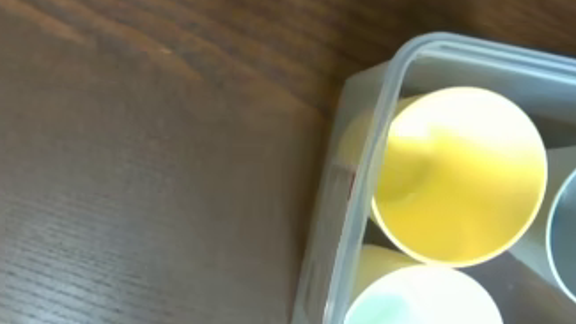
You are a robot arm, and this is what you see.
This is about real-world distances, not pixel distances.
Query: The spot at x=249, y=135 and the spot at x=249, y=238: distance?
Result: 2.2 in.
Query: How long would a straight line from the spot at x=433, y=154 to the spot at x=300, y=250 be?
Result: 3.5 in.
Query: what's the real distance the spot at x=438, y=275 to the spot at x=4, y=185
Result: 8.6 in.
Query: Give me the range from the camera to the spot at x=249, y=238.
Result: 12.5 in.
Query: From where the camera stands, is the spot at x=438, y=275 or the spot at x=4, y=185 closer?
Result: The spot at x=438, y=275.
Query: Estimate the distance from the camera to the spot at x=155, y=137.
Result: 11.9 in.
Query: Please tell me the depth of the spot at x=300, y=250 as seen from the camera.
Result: 12.8 in.
